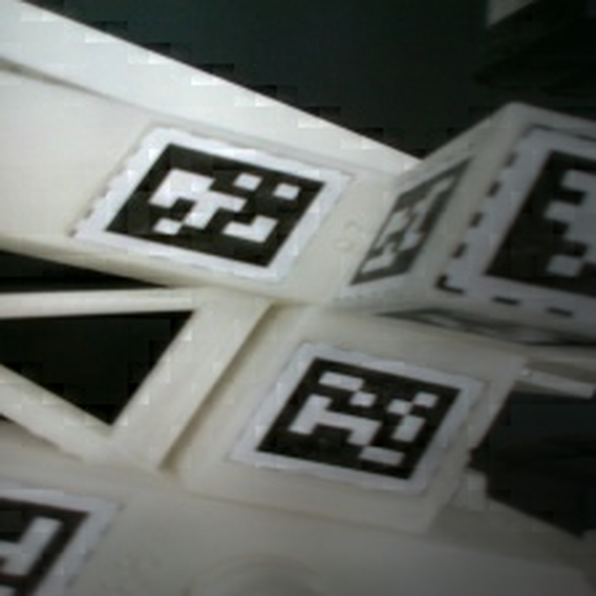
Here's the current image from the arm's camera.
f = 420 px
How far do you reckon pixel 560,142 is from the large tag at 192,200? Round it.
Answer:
4 centimetres.
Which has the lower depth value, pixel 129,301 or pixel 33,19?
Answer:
Pixel 129,301.
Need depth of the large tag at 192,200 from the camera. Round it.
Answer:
9 centimetres.
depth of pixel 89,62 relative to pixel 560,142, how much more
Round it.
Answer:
9 centimetres.
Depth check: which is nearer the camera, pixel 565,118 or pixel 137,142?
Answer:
Pixel 565,118.
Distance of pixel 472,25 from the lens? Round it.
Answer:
18 centimetres.
